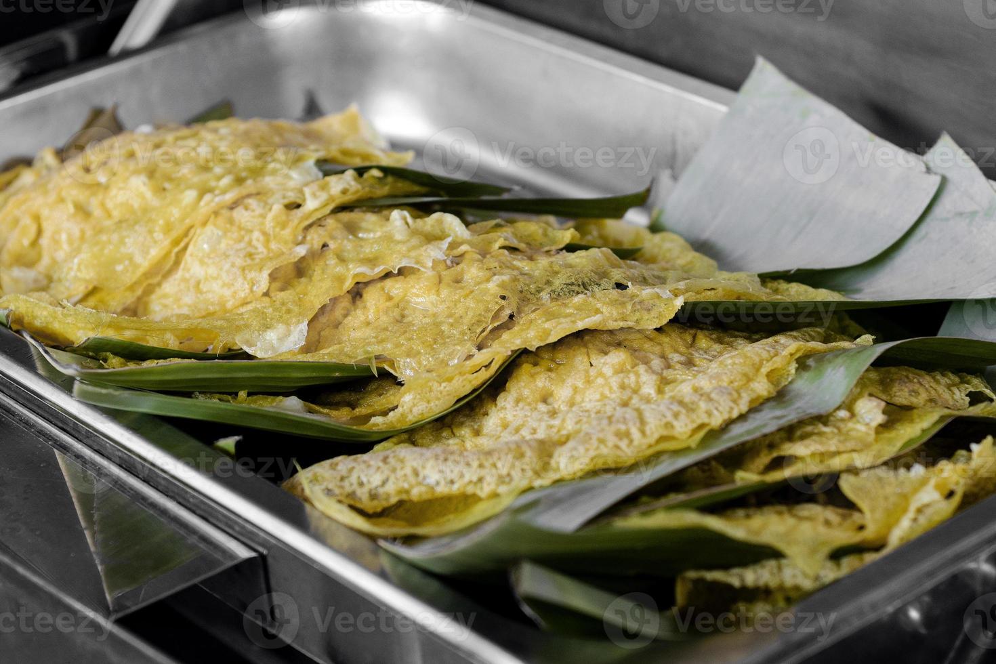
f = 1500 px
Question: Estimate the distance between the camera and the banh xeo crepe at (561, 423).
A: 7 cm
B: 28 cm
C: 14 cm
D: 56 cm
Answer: D

